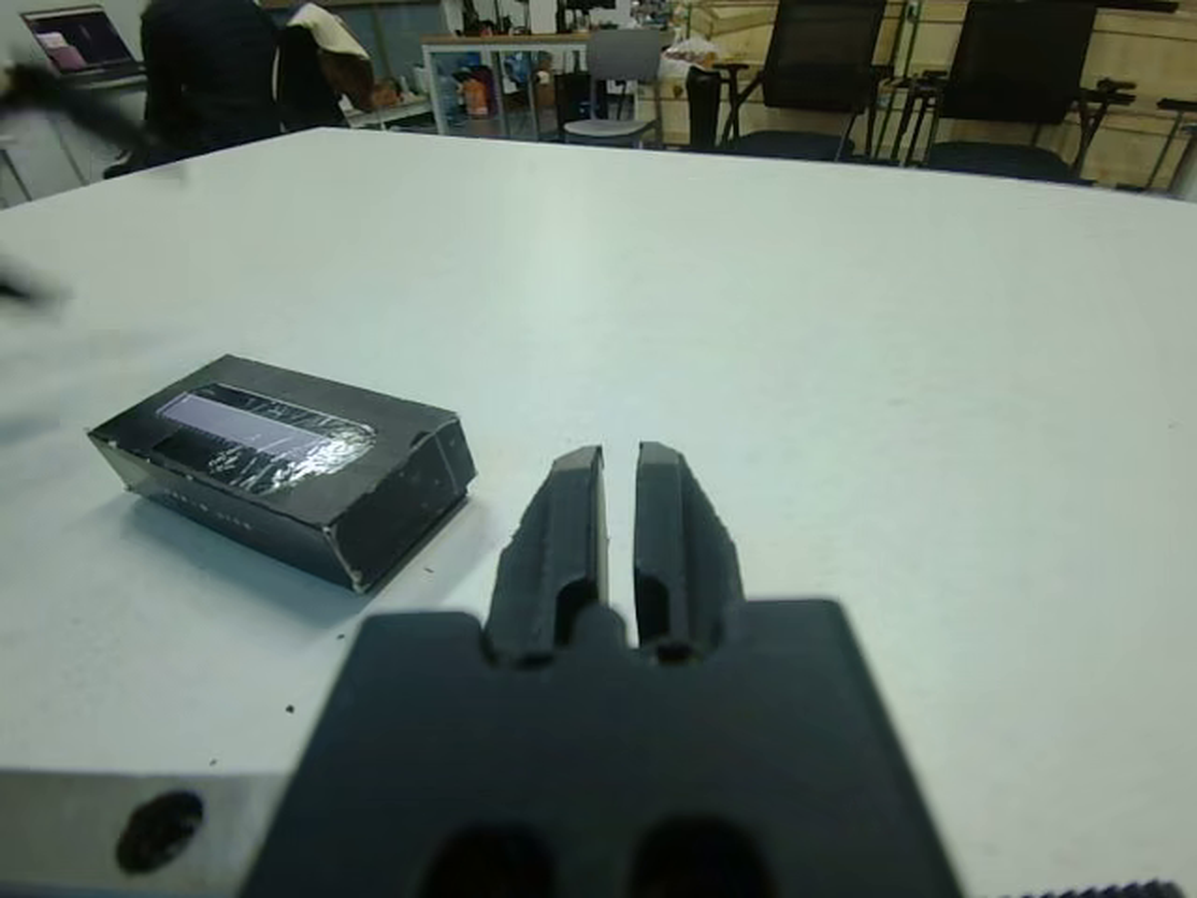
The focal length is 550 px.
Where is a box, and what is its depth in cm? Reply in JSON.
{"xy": [281, 491], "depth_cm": 15.5}
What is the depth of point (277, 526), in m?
0.157
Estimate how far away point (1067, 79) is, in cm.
184.5
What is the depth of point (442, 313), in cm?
30.7
